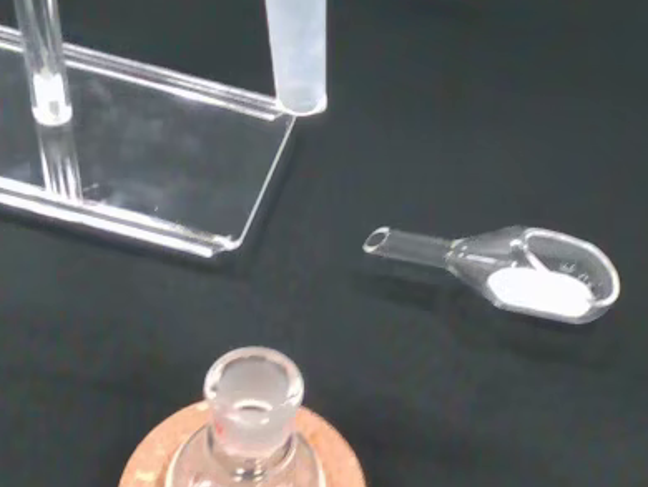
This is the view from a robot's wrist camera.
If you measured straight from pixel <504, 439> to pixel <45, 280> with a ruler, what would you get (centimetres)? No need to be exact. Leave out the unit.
19
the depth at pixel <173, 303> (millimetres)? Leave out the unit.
405
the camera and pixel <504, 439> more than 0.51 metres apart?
no
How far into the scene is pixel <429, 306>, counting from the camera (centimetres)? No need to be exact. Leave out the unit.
42
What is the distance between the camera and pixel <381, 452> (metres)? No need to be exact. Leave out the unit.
0.37
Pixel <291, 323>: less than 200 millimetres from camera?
no
